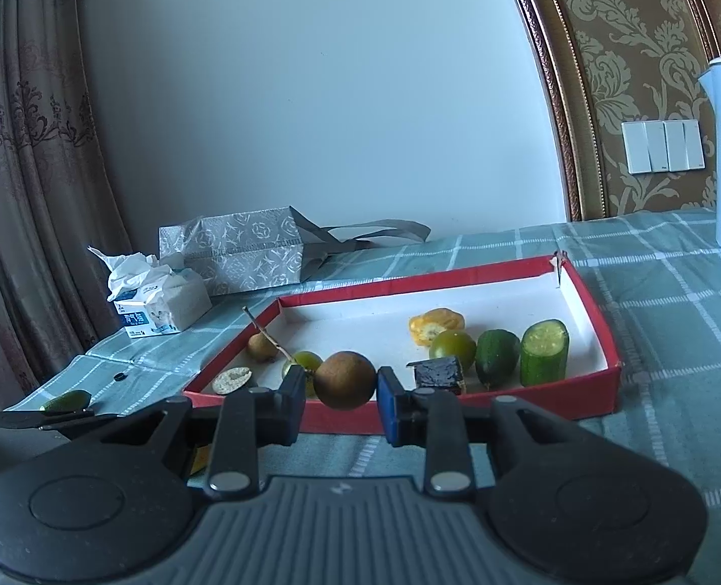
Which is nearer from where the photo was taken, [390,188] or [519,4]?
[519,4]

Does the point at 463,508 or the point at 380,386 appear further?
the point at 380,386

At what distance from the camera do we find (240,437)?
70mm

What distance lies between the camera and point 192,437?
0.080m

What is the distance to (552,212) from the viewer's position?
654mm

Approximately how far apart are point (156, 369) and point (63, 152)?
2.860 ft

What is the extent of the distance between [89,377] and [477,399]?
499 mm

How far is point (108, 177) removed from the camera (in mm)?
1019

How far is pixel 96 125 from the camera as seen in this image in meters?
0.965

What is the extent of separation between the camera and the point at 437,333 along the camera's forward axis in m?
0.286

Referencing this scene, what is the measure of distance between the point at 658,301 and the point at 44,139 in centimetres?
131.6

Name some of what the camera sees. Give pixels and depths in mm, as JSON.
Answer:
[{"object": "dark-skinned chunk", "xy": [438, 374], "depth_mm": 224}, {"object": "thin stem", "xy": [268, 336], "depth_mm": 372}]

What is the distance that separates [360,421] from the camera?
0.227 metres

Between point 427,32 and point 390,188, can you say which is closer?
point 427,32

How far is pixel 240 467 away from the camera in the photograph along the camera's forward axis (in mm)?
60

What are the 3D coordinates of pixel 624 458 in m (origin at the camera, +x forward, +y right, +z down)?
(0.055, 0.052, 0.033)

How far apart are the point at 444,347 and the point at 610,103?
549mm

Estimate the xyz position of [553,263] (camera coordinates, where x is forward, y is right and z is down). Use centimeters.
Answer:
(33.4, 18.9, -2.7)
